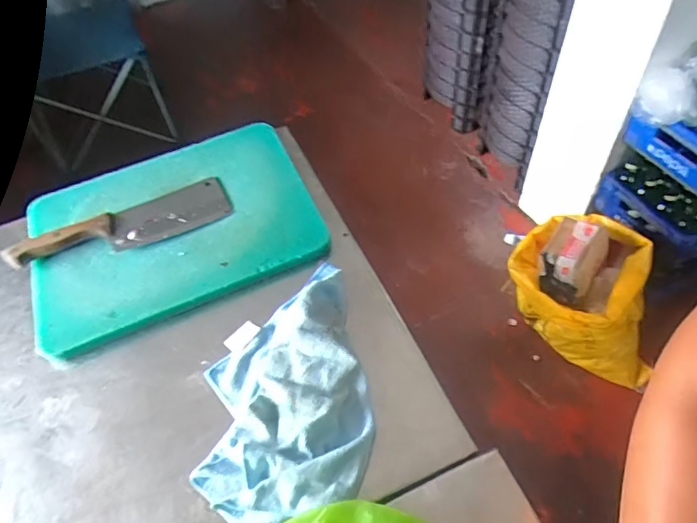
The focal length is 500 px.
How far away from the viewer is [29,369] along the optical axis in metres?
0.62

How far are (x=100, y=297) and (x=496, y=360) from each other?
1.08 meters

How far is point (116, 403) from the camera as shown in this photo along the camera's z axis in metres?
0.58

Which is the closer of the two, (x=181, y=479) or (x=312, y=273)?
(x=181, y=479)

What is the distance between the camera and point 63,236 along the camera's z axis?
68.9cm

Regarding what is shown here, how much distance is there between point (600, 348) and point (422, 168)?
0.93 metres

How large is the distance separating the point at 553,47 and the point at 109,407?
134.4 cm

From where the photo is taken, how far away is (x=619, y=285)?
1162mm

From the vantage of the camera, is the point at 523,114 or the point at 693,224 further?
the point at 523,114

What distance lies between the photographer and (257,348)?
1.993ft

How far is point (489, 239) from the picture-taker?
168.0 centimetres

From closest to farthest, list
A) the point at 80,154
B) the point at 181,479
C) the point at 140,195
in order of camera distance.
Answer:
the point at 181,479 → the point at 140,195 → the point at 80,154

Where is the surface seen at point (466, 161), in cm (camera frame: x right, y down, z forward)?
(44.0, -37.1, 186.7)

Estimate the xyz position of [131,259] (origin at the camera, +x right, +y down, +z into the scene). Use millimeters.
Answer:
(-294, -3, 681)

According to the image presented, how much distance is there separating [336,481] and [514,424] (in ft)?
3.10

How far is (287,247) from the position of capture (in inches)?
26.52

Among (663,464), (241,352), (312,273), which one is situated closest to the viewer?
(663,464)

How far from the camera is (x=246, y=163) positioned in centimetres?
76.7

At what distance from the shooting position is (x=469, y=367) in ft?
4.58

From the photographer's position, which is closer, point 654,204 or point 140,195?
point 140,195

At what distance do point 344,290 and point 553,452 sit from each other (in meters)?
0.93

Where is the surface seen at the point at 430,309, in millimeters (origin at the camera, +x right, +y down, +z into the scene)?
(246, 144, 1510)

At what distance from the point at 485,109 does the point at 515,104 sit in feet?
0.57
